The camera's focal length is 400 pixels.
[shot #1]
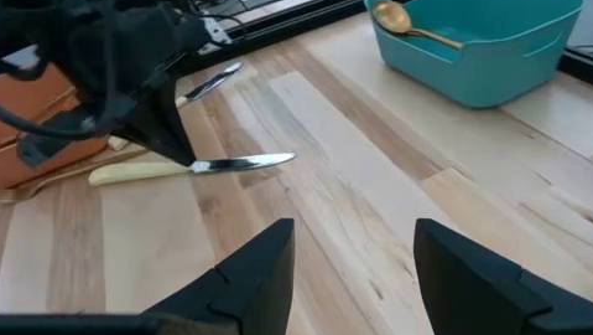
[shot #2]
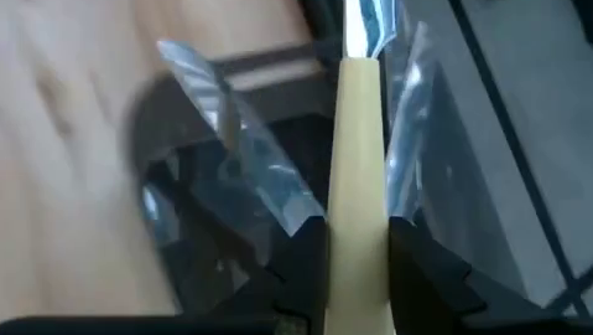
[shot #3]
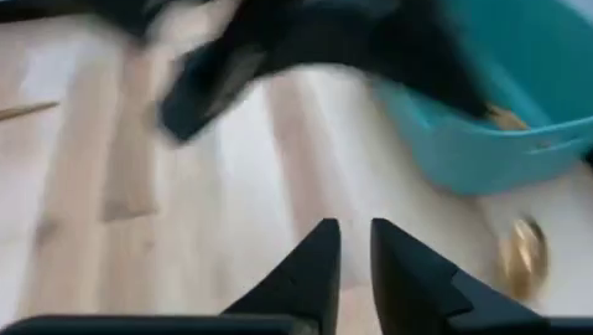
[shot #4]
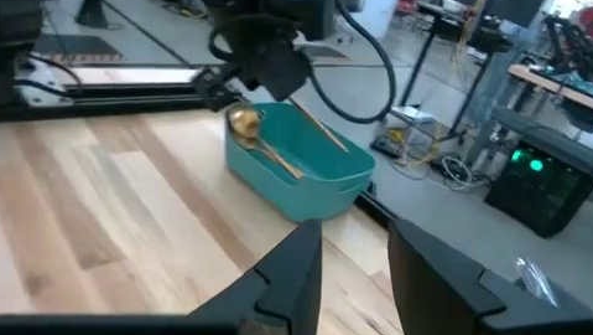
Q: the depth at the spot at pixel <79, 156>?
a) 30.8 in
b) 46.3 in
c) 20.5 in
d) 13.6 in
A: c
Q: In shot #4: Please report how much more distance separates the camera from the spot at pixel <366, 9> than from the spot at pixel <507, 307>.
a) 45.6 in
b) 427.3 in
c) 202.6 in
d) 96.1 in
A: c
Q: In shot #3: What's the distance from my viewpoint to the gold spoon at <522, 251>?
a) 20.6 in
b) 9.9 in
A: b
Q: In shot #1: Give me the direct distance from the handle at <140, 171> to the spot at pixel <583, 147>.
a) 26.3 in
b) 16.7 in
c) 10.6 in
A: b
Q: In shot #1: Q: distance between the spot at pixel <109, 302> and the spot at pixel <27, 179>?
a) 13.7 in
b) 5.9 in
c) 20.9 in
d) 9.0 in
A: d
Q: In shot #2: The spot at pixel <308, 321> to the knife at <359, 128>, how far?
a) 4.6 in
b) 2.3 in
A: b
